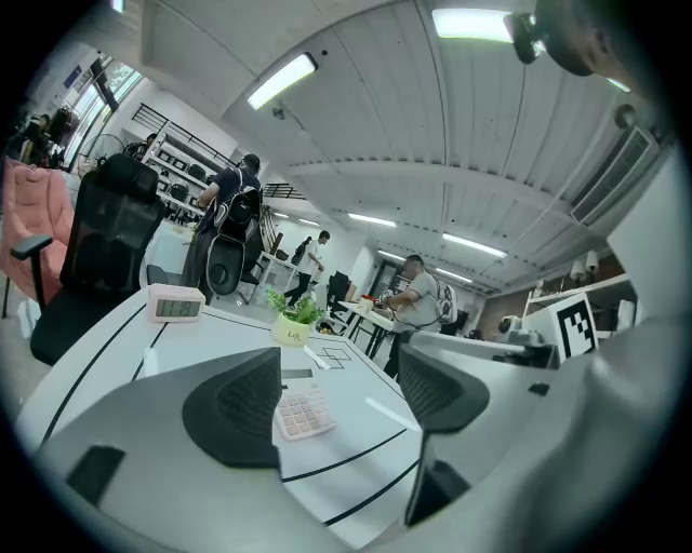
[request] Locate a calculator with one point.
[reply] x=301, y=409
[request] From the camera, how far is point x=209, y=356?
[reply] 25.7 cm
